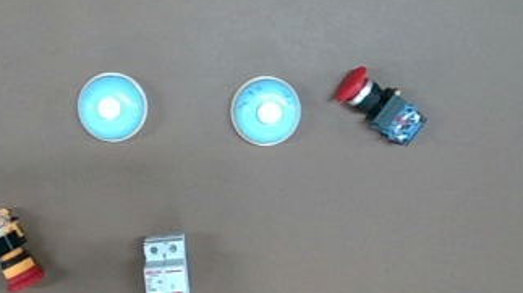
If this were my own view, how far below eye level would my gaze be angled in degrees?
82 degrees.
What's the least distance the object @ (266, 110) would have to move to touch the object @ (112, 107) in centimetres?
7.7 centimeters.
